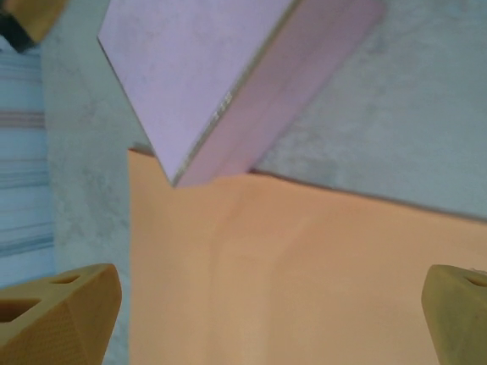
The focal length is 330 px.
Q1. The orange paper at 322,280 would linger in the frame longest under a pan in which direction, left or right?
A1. right

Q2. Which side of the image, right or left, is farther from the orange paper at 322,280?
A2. left

